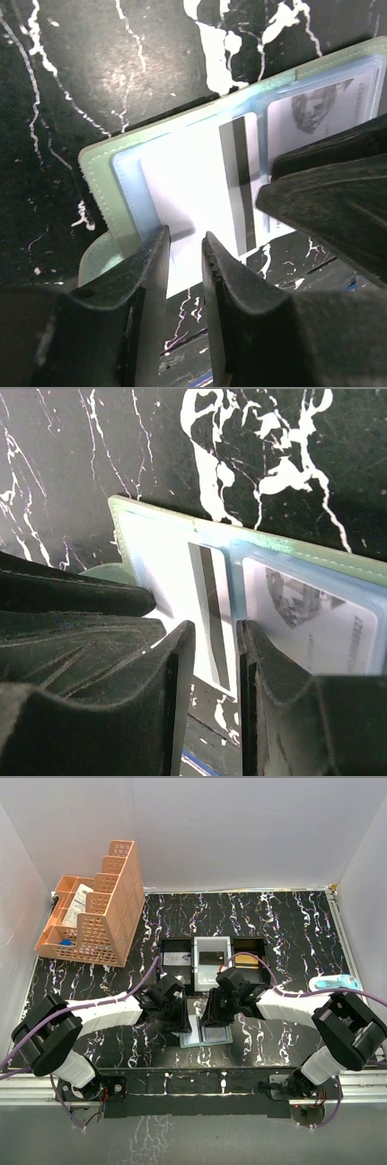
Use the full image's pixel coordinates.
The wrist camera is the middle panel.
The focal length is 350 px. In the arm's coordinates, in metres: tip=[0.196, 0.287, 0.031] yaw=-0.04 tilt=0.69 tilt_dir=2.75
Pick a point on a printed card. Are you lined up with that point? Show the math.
Printed card: pixel (314, 614)
Going straight down, the gripper lands at: (228, 613)
Gap right in the image ≈ 0.038 m
Gap up in the image ≈ 0.023 m
Image right, in the arm's axes = (cos(yaw), sin(yaw)) = (cos(-0.04), sin(-0.04)) = (0.999, -0.040)
Image up, in the arm's axes = (-sin(yaw), cos(yaw)) = (0.040, 0.999)
Move = gap right * image right + gap up * image up = 0.038 * (0.999, -0.040) + 0.023 * (0.040, 0.999) = (0.039, 0.021) m
Goal = tip + move = (0.196, 0.287) + (0.039, 0.021) = (0.235, 0.308) m
Length of the move = sqrt(0.039^2 + 0.021^2) = 0.044 m
Lined up (within 0.02 m)? 0.044 >= 0.02, so no
